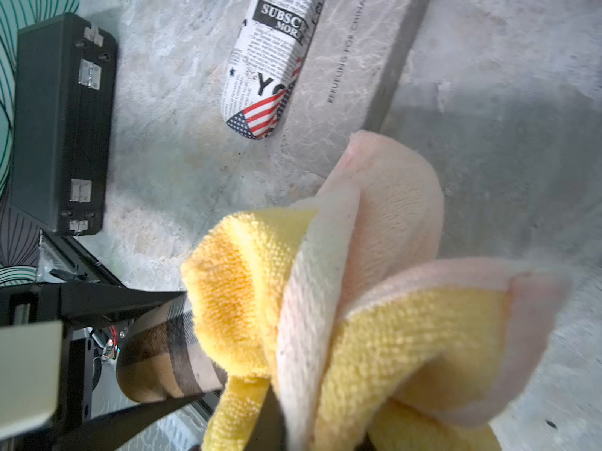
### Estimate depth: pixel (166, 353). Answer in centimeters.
Looks like 16.0 cm.

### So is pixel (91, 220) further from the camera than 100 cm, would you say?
No.

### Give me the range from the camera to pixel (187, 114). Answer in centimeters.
The depth is 33.1 cm.

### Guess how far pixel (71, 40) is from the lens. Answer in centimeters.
About 36.3 cm.

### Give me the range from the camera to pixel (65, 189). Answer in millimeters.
The depth is 396 mm.

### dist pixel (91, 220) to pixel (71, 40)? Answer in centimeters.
Just about 24.9 cm.

